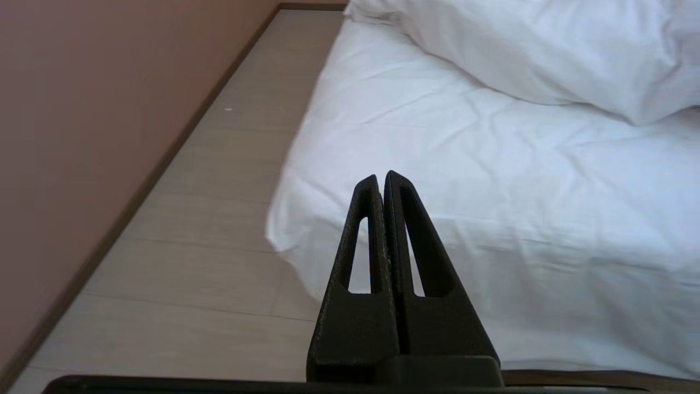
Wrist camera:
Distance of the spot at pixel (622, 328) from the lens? 49.3 cm.
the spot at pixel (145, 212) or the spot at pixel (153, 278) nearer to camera The spot at pixel (153, 278).
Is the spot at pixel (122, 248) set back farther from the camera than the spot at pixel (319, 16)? No.
